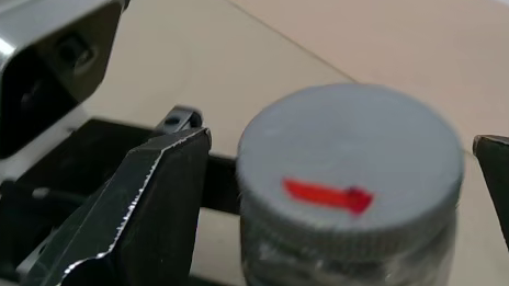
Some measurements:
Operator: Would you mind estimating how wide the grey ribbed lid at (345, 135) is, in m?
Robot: 0.046 m
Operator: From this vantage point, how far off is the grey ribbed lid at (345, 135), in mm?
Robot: 93 mm
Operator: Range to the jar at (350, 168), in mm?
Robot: 86 mm
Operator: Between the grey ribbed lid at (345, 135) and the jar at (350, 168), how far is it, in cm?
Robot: 1.0 cm
